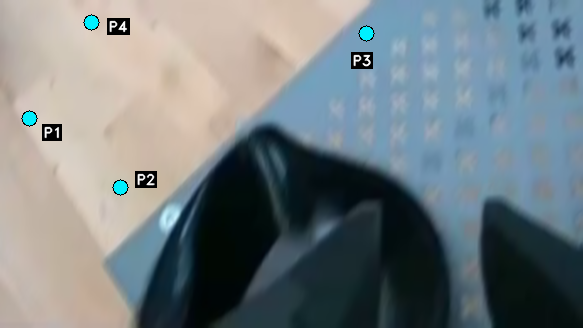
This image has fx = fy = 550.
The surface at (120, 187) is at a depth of 42.2 centimetres.
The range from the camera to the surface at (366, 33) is 20.0 centimetres.
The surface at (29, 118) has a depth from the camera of 48.6 centimetres.
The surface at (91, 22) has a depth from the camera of 50.2 centimetres.
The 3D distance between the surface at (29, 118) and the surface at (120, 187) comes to 12.5 centimetres.
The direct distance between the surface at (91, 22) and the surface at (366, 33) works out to 37.0 centimetres.
